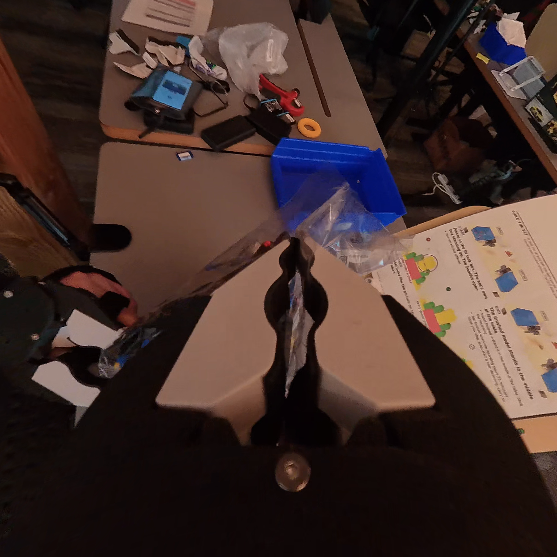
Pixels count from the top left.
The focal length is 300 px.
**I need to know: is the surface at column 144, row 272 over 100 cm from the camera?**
no

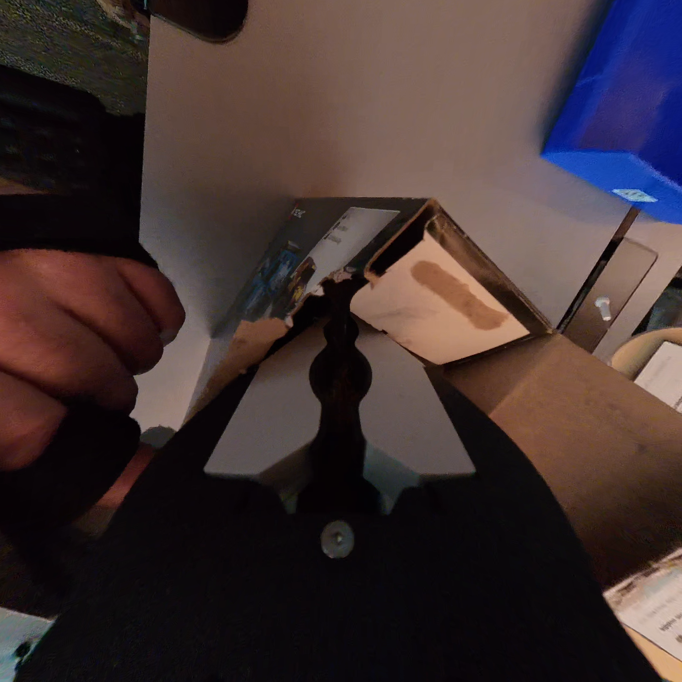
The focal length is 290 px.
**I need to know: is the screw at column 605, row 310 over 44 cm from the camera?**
no

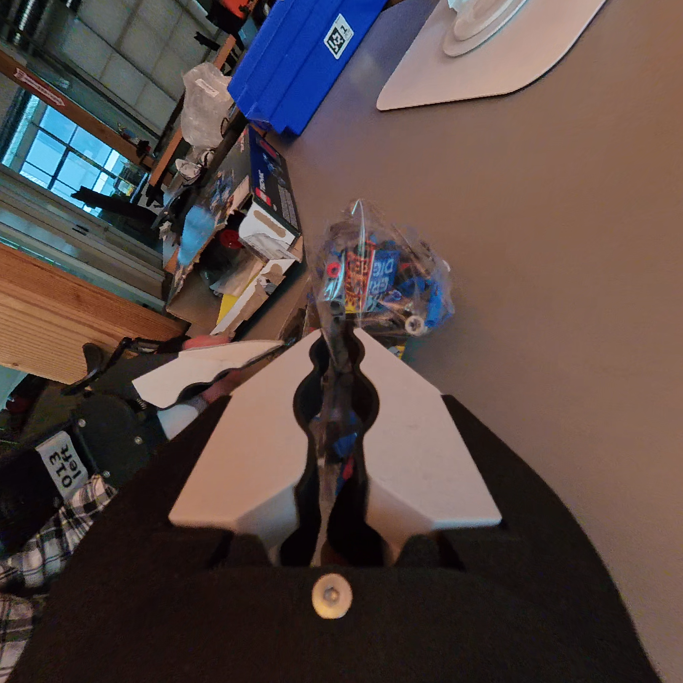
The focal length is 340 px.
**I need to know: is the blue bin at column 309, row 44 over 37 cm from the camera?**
yes

